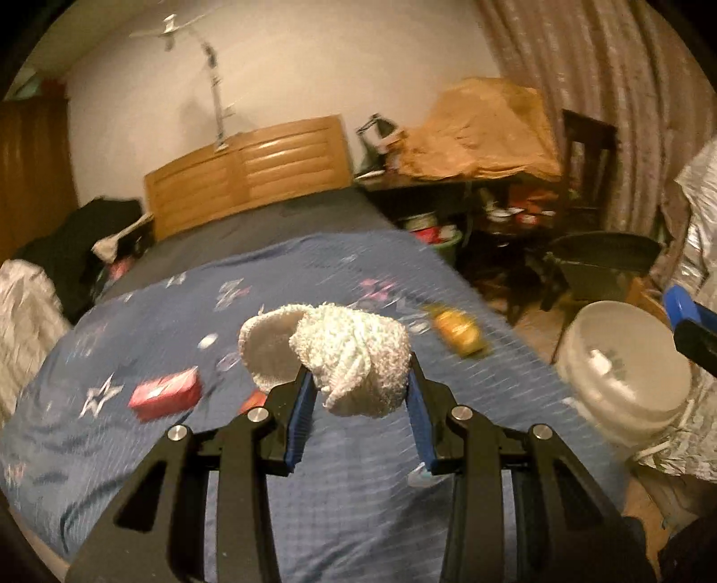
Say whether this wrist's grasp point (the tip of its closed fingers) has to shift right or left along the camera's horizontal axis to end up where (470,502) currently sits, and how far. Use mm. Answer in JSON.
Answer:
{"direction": "right", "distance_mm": 25}

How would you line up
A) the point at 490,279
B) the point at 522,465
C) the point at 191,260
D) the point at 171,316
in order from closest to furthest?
the point at 522,465 → the point at 171,316 → the point at 191,260 → the point at 490,279

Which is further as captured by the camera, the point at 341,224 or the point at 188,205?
the point at 188,205

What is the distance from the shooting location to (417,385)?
0.322ft

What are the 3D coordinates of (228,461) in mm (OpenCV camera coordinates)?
(-35, 43, 56)

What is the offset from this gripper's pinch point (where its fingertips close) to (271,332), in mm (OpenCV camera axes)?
(-45, -16, 4)

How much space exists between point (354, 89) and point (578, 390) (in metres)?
2.009

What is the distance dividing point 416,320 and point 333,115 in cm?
172.7

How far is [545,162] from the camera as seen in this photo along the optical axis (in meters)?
1.007

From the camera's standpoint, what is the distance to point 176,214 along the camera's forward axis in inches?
61.99

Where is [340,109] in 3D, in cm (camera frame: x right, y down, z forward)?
(-14.1, -126.8, 156.8)

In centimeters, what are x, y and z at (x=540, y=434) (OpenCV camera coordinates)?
(5.4, 4.2, 6.3)

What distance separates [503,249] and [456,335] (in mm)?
1122

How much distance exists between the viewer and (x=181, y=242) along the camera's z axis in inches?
53.68

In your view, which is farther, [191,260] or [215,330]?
[191,260]

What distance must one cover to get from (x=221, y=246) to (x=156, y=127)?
131.5cm

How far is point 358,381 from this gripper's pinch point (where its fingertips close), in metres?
0.028

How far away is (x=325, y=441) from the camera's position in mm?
281

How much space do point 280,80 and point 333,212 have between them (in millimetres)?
1133

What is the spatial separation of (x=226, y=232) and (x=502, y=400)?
4.686 ft

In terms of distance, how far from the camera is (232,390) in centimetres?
37.0

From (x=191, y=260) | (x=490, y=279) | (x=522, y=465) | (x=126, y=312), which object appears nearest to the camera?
(x=522, y=465)

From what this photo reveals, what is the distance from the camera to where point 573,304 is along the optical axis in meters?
1.157

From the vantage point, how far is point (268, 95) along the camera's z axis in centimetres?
141.9

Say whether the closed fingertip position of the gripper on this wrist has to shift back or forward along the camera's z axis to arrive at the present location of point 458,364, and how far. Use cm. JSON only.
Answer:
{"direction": "forward", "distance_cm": 21.2}

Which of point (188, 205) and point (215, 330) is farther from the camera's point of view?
point (188, 205)

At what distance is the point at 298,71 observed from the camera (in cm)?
136.6
